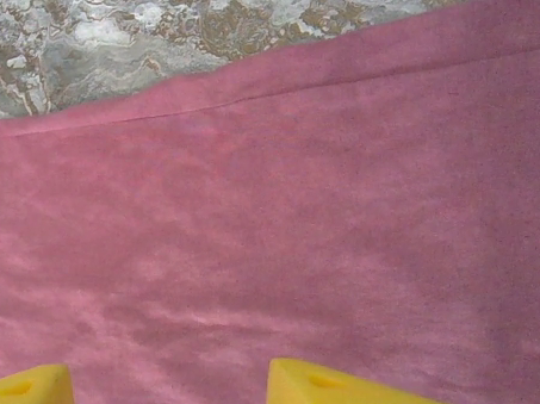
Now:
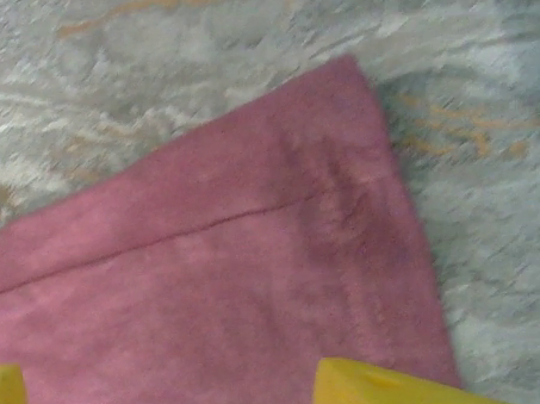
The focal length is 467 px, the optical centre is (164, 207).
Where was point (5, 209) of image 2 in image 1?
[349, 23]
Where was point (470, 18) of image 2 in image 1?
out of view
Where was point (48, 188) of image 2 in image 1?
[403, 9]
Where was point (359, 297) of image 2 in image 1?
out of view
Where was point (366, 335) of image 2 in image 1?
out of view
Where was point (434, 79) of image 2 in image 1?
out of view
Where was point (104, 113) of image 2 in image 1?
out of view
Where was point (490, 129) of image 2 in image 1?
out of view
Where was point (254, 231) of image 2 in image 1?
out of view
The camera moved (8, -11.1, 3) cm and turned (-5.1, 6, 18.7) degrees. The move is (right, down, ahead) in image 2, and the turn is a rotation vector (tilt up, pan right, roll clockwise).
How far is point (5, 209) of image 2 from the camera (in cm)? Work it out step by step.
Same point in image 1: (349, 23)
Lens distortion: small
Without the rotation = (349, 23) rotated by (5.1, -6, -18.7) degrees = (227, -64)
Parallax in y = -64 - 209 = -273 px
Pixels from centre = -64 - 207 = -271 px
Depth = (focal length * move down - pixels from centre * move ahead) / parallax = (467 * (-11.1) - (-271) * 3) / (-273) = (-5183.7 - (-813)) / (-273) = -4370.7 / (-273) = 16.0 cm
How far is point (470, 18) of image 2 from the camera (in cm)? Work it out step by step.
Same point in image 1: out of view, so can't triangulate
Estimated depth: about 10.3 cm
